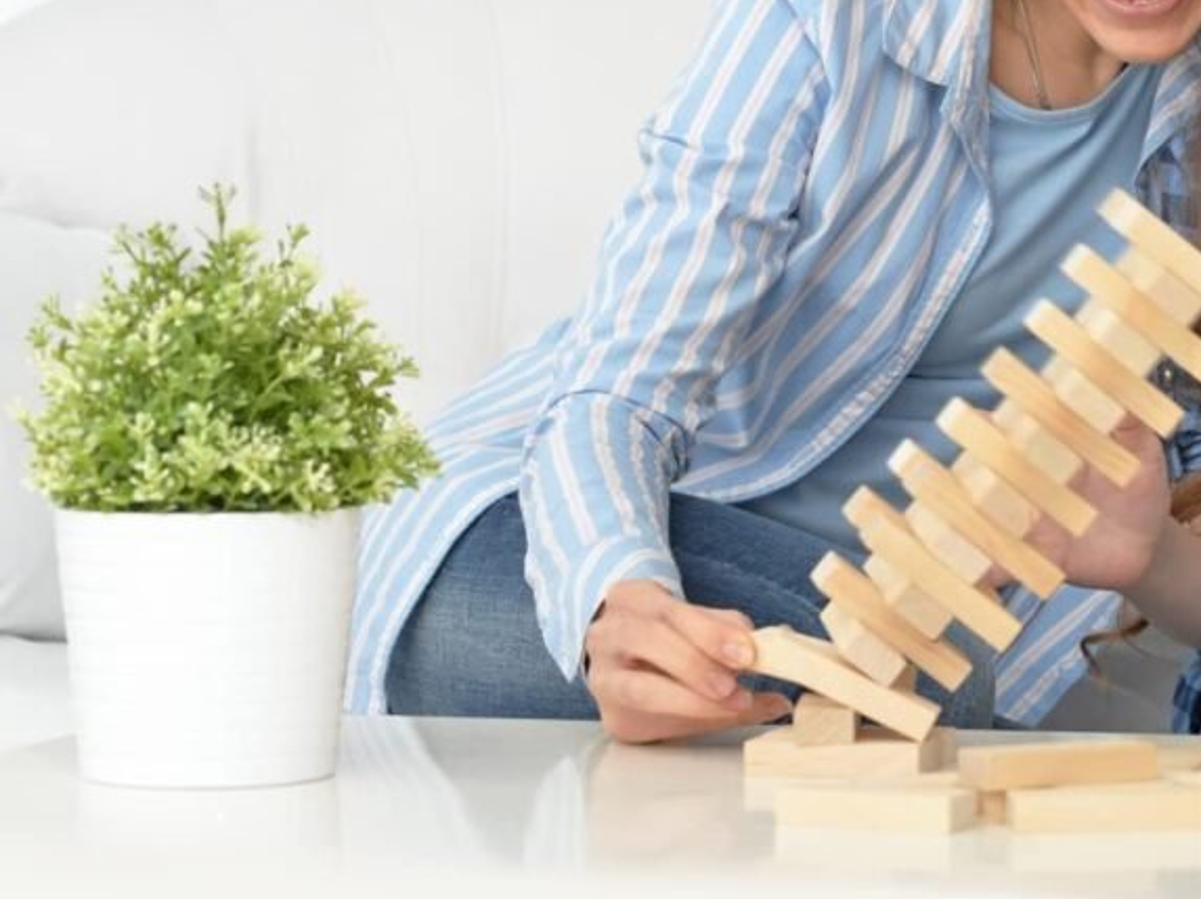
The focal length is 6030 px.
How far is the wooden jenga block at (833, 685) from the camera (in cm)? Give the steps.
Opposite edges: (752, 640), (937, 722)
Actual size ≈ 8.1 cm
Size in the image = √((937 - 752)² + (722 - 640)²) = 202 px
Depth = focal length · actual size / size in the image = 6030 · 8.1 / 202 = 241.8 cm
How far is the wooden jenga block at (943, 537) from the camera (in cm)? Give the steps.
Opposite edges: (905, 510), (985, 577)
Actual size ≈ 4.1 cm
Size in the image = √((985 - 905)² + (577 - 510)²) = 104 px
Depth = focal length · actual size / size in the image = 6030 · 4.1 / 104 = 237.7 cm
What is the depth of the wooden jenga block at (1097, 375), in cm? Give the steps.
Opposite edges: (1039, 305), (1172, 431)
Actual size ≈ 7.1 cm
Size in the image = √((1172 - 1039)² + (431 - 305)²) = 183 px
Depth = focal length · actual size / size in the image = 6030 · 7.1 / 183 = 234.0 cm
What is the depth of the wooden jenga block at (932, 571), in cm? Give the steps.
Opposite edges: (845, 505), (1000, 650)
Actual size ≈ 8.3 cm
Size in the image = √((1000 - 845)² + (650 - 505)²) = 212 px
Depth = focal length · actual size / size in the image = 6030 · 8.3 / 212 = 236.1 cm
